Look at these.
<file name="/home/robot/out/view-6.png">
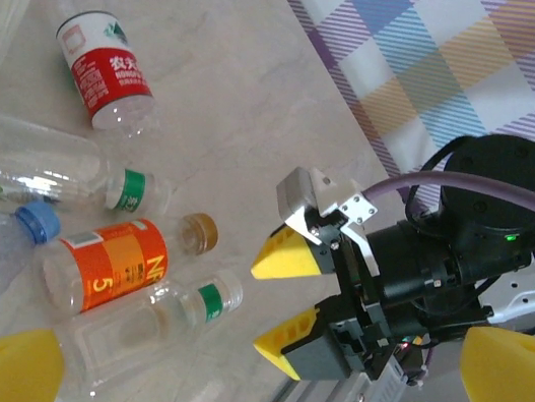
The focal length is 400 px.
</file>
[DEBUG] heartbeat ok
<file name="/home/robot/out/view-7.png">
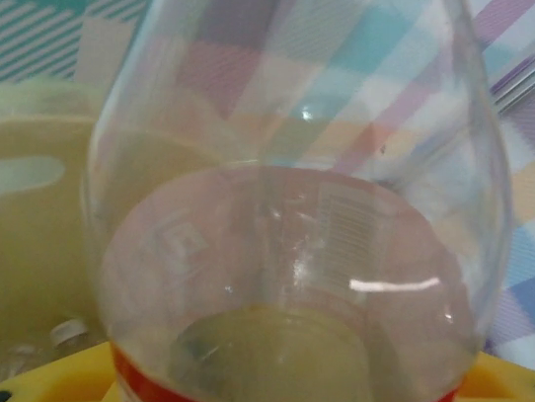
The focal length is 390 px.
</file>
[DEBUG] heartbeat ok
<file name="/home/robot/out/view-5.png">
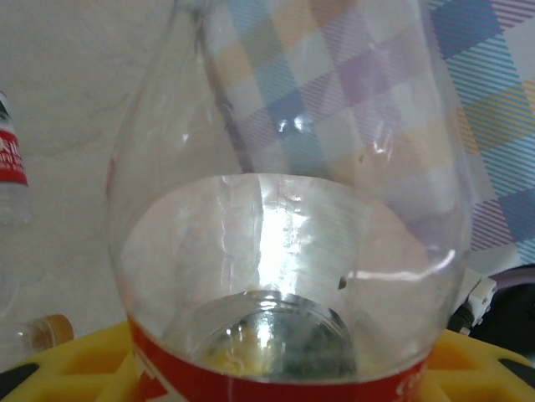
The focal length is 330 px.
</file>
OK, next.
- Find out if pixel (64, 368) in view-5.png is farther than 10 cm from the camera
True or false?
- False.
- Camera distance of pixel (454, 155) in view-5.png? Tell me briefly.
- 60.1 cm.
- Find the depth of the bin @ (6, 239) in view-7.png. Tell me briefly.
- Roughly 22.0 cm.
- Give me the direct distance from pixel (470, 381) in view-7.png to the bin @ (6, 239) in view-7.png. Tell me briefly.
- ~24.1 cm
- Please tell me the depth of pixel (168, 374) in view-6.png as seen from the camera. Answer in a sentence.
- It's about 35.0 cm away.
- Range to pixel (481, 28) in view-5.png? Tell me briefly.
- Around 54.7 cm.
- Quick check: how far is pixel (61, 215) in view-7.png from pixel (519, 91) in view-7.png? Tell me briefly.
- roughly 73.9 cm
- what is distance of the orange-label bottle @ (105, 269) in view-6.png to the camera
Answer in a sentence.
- That's 28.7 cm.
